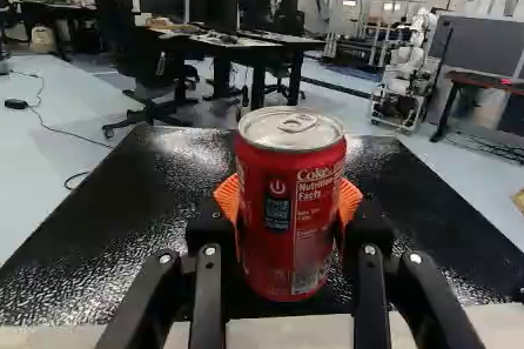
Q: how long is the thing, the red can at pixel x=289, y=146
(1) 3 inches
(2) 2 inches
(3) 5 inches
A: (3) 5 inches
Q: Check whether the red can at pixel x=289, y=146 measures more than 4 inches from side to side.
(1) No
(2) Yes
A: (1) No
